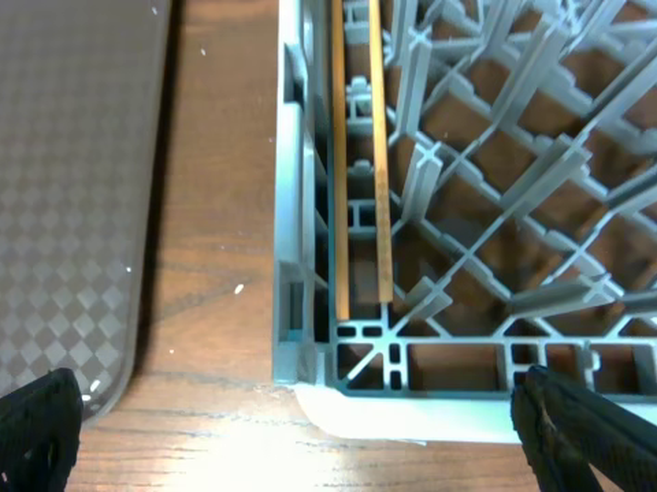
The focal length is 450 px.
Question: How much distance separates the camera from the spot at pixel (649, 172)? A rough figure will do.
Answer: 21 centimeters

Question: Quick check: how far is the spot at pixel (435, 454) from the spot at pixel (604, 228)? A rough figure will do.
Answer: 15 centimeters

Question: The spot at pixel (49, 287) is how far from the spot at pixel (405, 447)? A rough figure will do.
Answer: 24 centimeters

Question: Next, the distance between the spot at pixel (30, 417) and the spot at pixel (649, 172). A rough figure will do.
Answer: 25 centimeters

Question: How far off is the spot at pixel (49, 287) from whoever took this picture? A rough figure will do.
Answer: 28 centimeters

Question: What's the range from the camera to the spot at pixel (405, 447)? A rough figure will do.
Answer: 24 centimeters

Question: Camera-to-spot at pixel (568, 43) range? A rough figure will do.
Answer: 27 centimeters

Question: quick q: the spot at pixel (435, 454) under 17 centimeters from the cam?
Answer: no

